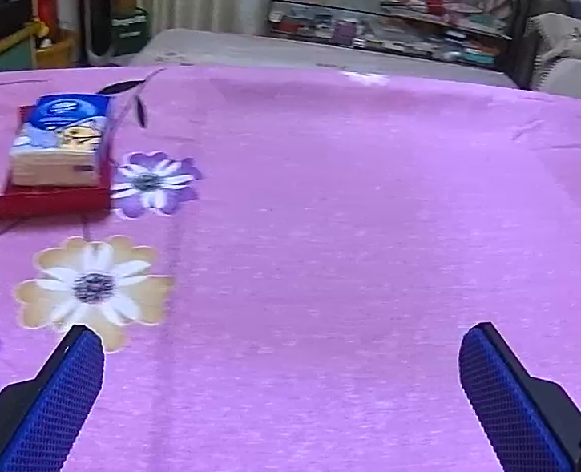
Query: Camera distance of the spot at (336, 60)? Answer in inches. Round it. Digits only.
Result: 82
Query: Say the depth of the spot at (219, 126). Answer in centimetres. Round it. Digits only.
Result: 33
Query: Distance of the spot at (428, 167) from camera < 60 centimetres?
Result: Yep
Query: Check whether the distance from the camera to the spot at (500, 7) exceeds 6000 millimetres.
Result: Nope
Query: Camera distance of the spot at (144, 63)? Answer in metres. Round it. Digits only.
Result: 1.88
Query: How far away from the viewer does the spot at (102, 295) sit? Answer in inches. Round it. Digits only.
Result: 8
